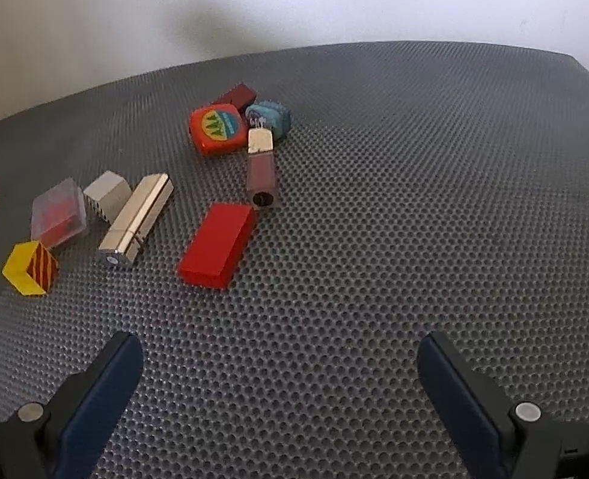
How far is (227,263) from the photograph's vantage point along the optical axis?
205 millimetres

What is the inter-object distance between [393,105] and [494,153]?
103 millimetres

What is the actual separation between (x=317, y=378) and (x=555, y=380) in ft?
0.388

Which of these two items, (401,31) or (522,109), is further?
(401,31)

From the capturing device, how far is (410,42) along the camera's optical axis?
400mm

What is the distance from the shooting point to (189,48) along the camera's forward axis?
490 millimetres

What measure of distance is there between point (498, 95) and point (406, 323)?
0.257 m

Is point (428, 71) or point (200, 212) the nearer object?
point (200, 212)

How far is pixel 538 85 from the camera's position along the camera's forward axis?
30.3cm

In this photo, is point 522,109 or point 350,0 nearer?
point 522,109

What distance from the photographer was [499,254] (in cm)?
18.9

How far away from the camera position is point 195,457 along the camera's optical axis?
144mm

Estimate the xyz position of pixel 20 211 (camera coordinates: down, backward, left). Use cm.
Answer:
(-2.5, -29.9, 27.9)

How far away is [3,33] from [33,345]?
62.3 cm

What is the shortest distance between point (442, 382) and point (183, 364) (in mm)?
137

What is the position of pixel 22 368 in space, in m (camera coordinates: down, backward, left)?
(0.089, -0.185, 0.180)

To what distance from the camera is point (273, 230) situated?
22.9 centimetres

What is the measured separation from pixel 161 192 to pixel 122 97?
0.263 meters

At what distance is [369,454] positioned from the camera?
0.137 metres

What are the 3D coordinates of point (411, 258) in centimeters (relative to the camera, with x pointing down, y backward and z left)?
(1.1, -19.8, -6.5)

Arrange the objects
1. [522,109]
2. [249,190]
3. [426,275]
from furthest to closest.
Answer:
[522,109] > [249,190] > [426,275]

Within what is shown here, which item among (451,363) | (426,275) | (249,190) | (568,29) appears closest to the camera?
(451,363)

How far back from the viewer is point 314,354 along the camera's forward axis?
0.172 meters
